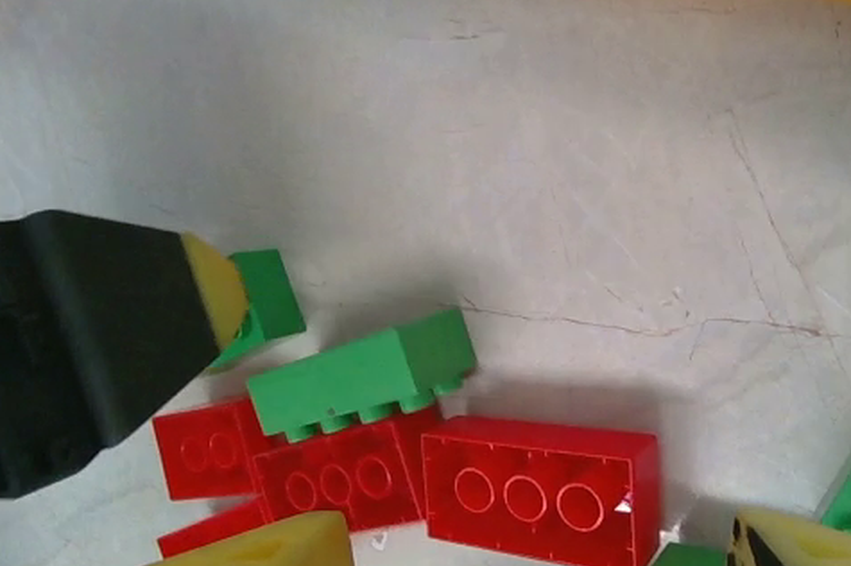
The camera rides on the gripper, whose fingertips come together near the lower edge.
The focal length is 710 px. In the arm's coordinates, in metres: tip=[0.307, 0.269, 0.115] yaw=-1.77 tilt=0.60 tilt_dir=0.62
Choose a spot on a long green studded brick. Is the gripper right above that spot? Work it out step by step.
Long green studded brick: at (369, 378)
Where the gripper would land: (711, 395)
Offset right in the picture: about -0.087 m
Offset up in the picture: about 0.003 m
Picture right, in the arm's axes = (cos(yaw), sin(yaw)) = (cos(-1.77), sin(-1.77)) = (-0.198, -0.980)
Picture up, in the arm's axes = (-sin(yaw), cos(yaw)) = (0.980, -0.198)
Move = offset right * picture right + offset up * picture up = -0.087 * (-0.198, -0.980) + 0.003 * (0.980, -0.198) = (0.020, 0.085) m
Goal = tip + move = (0.307, 0.269) + (0.020, 0.085) = (0.327, 0.354) m
Length of the move = sqrt(0.020^2 + 0.085^2) = 0.087 m
Lined up (within 0.02 m)? 0.087 >= 0.02, so no
